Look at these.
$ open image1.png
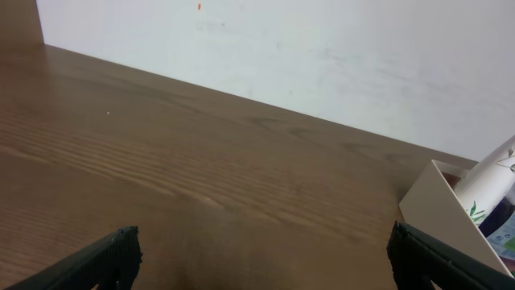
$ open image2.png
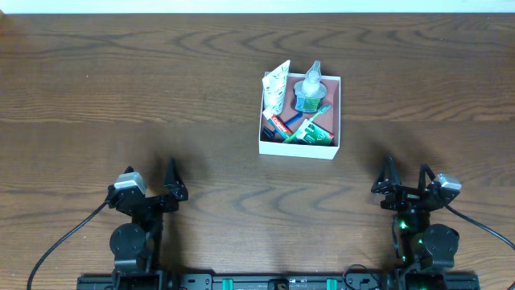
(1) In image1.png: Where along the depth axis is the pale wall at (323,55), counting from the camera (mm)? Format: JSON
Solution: {"estimate_mm": 555}
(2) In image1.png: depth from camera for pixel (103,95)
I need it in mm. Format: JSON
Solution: {"estimate_mm": 484}
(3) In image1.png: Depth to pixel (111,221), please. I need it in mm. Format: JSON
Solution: {"estimate_mm": 275}
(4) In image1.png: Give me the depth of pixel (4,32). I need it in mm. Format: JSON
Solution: {"estimate_mm": 536}
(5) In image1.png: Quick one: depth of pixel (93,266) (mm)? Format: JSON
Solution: {"estimate_mm": 70}
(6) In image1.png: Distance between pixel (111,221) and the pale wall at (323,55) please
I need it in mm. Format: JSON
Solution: {"estimate_mm": 486}
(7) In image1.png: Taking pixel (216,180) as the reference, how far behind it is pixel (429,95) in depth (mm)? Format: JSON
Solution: {"estimate_mm": 206}
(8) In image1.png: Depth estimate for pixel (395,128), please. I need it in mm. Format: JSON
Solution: {"estimate_mm": 620}
